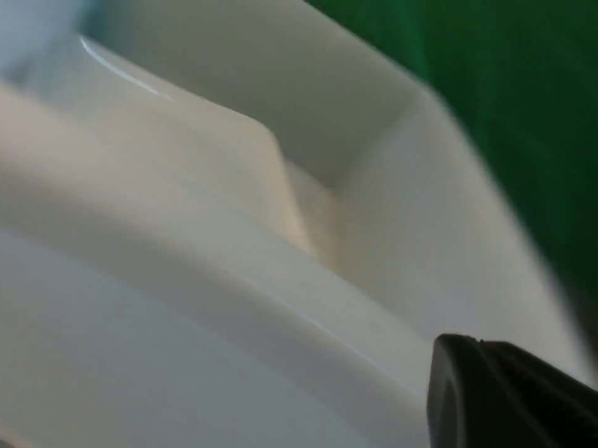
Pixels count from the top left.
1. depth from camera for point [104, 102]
Roughly 45.6 centimetres.
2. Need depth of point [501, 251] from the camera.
Roughly 37.6 centimetres.
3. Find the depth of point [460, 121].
Roughly 66.0 centimetres.
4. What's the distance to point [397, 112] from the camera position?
Roughly 59.2 centimetres.
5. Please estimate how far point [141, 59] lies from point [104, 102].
Roughly 11.0 centimetres.
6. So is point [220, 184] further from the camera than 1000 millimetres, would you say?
No.
